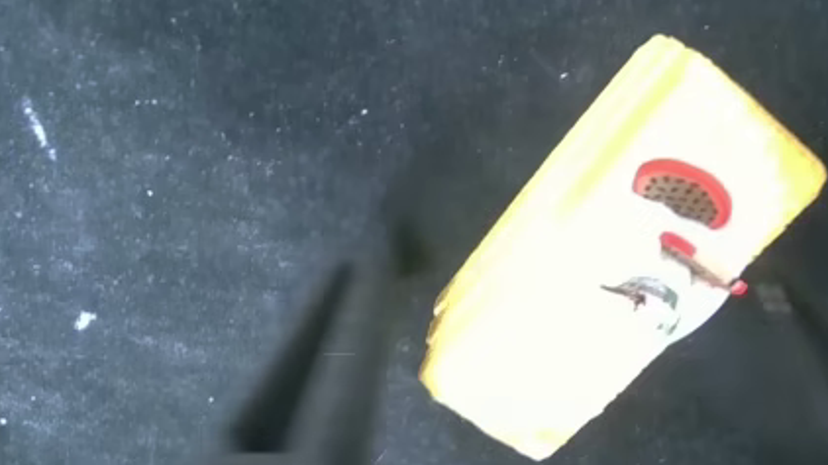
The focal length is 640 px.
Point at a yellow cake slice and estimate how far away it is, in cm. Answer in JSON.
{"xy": [675, 181], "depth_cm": 8.5}
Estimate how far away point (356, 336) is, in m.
0.10
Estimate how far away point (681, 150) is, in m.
0.08
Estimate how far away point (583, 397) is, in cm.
9.9
